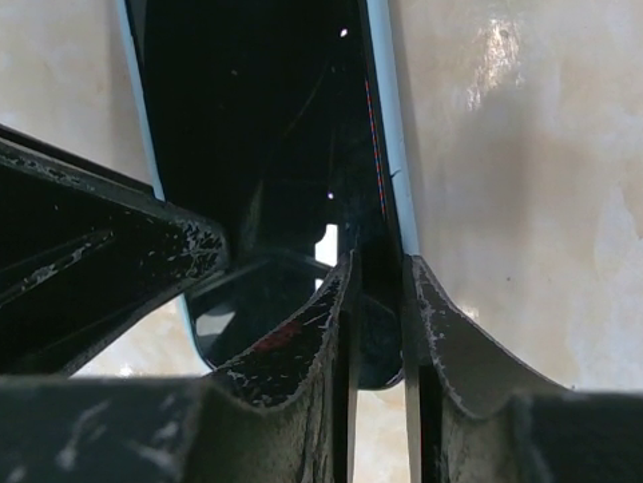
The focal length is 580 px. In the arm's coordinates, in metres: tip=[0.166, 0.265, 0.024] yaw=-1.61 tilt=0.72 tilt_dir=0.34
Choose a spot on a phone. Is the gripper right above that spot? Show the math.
Phone: at (254, 36)
Where the gripper would land: (391, 260)
Error right in the image ~ -0.038 m
Error up in the image ~ 0.059 m
Image right, in the arm's axes = (cos(yaw), sin(yaw)) = (cos(-1.61), sin(-1.61)) = (-0.039, -0.999)
Image up, in the arm's axes = (-sin(yaw), cos(yaw)) = (0.999, -0.039)
Move = error right * image right + error up * image up = -0.038 * (-0.039, -0.999) + 0.059 * (0.999, -0.039) = (0.060, 0.036) m
New position = tip + move = (0.166, 0.265) + (0.060, 0.036) = (0.226, 0.301) m
Distance to move = sqrt(0.060**2 + 0.036**2) = 0.070 m
Lined up (within 0.02 m)? 0.070 >= 0.02, so no
